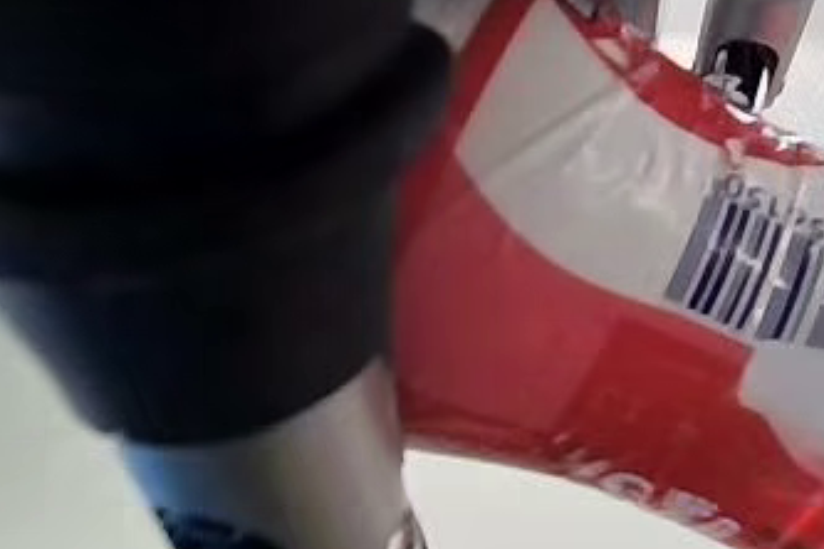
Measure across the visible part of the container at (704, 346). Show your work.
Real size ≈ 5.0 cm
Edges: (643, 504), (786, 136)
Apparent size = √((786 - 643)² + (504 - 136)²) = 395 px
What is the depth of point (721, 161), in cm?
9.0
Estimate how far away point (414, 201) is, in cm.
8.1
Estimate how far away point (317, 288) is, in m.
0.06
